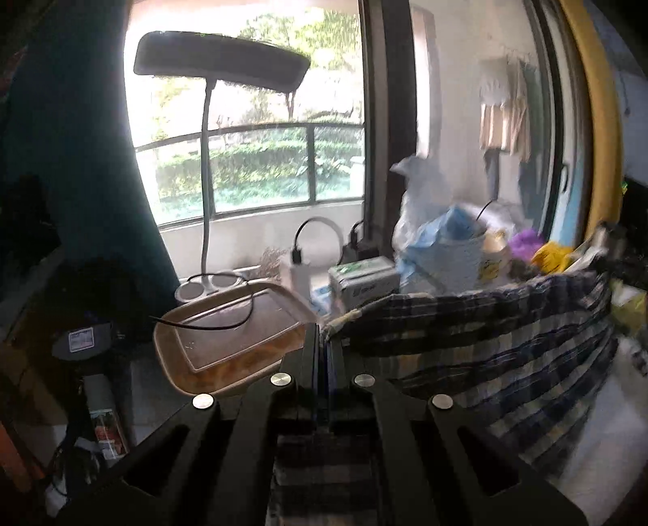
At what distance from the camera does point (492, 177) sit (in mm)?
1525

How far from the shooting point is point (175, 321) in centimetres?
21.9

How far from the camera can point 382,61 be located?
0.935 feet

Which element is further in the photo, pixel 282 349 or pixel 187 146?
pixel 187 146

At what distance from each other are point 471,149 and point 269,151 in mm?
1627

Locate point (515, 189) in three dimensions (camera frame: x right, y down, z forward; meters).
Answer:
(1.377, -0.552, 1.303)

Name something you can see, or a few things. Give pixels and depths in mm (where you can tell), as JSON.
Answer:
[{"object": "pants", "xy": [486, 344]}, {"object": "tray", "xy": [195, 344], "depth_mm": 201}, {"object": "lamp", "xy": [207, 182]}]

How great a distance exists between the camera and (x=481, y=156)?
1548 mm

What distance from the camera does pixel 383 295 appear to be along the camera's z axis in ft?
0.803

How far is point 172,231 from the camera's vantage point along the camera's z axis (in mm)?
1573

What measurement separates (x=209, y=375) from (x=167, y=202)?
1791mm

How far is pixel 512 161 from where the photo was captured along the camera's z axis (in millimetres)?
1227

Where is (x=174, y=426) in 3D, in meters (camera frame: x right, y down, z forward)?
(-0.041, 0.045, 0.050)

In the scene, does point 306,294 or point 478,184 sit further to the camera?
point 478,184

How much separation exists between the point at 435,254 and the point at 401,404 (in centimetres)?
27.1

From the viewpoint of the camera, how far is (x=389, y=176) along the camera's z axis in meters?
0.372

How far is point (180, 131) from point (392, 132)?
164.0cm

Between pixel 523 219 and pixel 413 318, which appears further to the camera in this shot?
pixel 523 219
